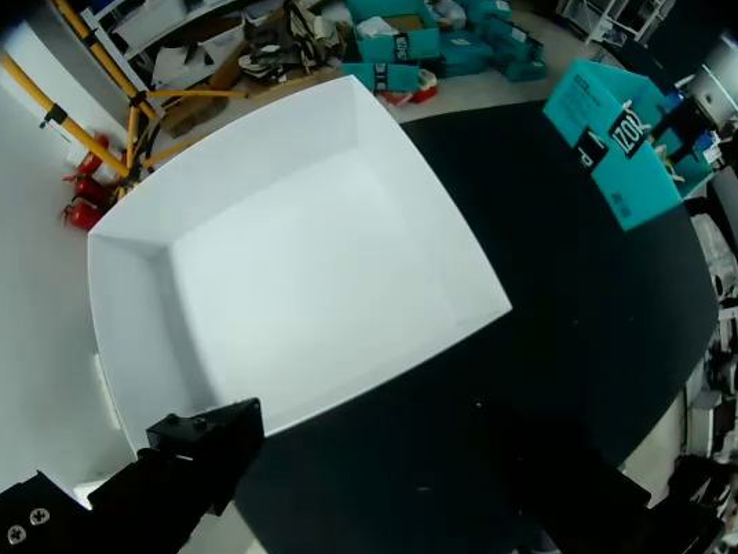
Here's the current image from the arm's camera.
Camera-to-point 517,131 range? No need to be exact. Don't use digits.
forty-two centimetres
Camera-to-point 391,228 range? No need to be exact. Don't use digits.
thirty-seven centimetres
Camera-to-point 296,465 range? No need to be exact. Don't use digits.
thirty centimetres
